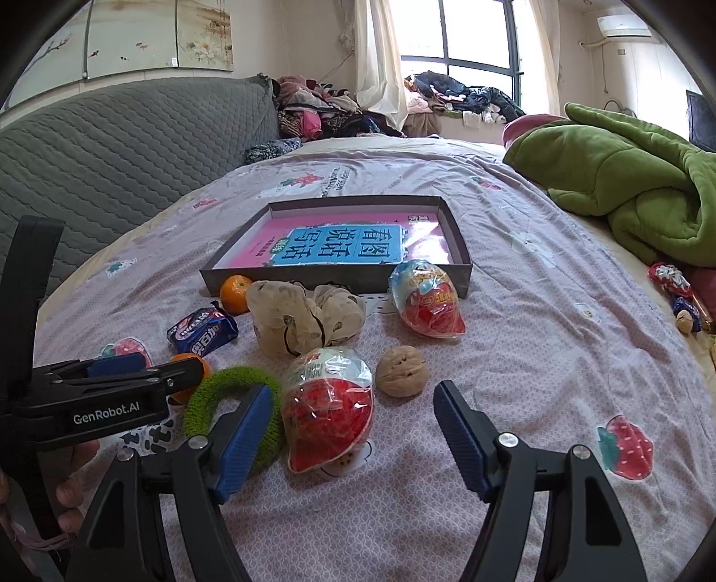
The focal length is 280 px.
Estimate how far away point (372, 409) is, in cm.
13.0
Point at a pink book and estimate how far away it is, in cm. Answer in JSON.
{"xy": [340, 244], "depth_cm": 34.6}
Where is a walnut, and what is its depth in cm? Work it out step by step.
Location: (401, 370)
Opposite edges: (402, 345), (402, 397)
Size in pixels = 397 - 345 = 52 px
True size: about 3.2 cm
Depth = focal length * true size / size in pixels = 280 * 3.2 / 52 = 17.2 cm
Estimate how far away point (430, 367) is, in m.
0.186
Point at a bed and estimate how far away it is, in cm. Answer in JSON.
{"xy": [515, 358], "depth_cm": 18.4}
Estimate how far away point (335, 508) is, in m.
0.119
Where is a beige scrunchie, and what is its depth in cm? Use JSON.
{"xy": [304, 320], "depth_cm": 15.8}
